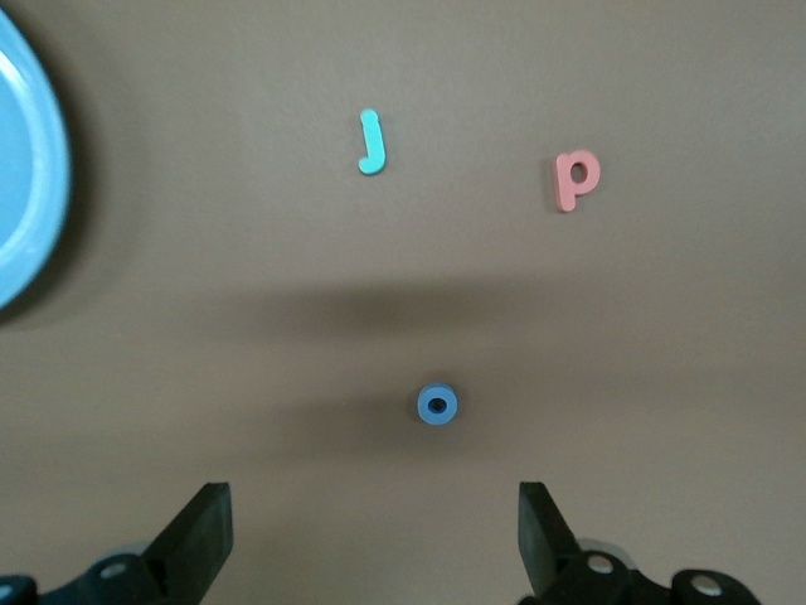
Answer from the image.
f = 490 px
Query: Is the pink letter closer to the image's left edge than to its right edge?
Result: no
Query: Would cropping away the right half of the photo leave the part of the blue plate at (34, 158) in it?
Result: yes
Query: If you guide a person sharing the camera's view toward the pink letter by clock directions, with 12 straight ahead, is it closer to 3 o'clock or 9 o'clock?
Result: 3 o'clock
